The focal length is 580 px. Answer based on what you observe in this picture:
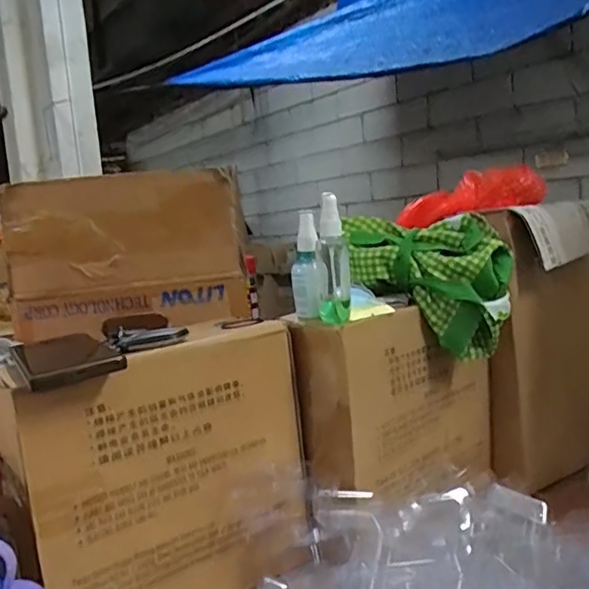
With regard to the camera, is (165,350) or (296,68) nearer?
(165,350)

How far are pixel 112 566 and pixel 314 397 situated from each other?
0.257 m

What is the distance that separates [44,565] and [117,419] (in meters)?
0.134

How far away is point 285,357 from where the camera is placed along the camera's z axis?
2.077 feet

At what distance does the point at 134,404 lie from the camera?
53.7 cm

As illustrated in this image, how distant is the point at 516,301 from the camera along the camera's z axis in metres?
0.781

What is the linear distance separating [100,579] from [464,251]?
1.667 ft

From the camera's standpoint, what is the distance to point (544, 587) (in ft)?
1.486

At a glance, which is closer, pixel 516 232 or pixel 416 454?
pixel 416 454

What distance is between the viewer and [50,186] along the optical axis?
781mm

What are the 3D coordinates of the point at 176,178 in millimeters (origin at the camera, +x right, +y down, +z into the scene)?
(-170, -166, 833)

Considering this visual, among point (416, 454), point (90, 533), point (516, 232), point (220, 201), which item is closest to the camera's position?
point (90, 533)

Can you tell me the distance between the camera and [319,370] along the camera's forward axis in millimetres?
632

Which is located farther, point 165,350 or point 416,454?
point 416,454

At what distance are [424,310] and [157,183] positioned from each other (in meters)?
0.413

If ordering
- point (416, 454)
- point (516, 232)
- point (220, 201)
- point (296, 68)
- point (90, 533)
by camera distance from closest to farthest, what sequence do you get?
point (90, 533)
point (416, 454)
point (516, 232)
point (220, 201)
point (296, 68)

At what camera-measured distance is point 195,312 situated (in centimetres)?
81.9

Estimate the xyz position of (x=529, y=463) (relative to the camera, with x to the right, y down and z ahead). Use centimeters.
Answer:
(33.2, 23.8, 82.0)

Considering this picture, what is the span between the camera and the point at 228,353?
595mm

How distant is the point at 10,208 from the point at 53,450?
44.1 cm

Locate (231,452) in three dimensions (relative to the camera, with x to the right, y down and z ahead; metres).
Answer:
(-0.066, 0.165, 0.606)

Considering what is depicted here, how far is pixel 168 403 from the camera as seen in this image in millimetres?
558

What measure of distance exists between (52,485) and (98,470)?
40 millimetres
